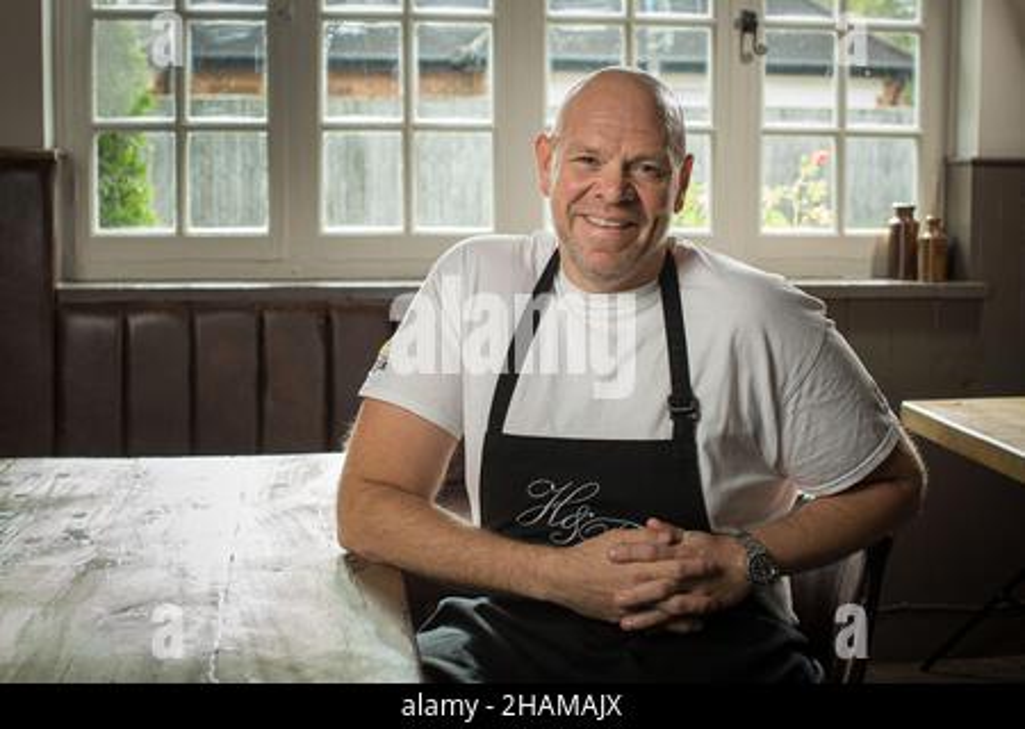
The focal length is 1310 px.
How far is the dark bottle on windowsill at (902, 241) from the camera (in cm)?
392.6
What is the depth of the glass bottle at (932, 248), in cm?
386.9
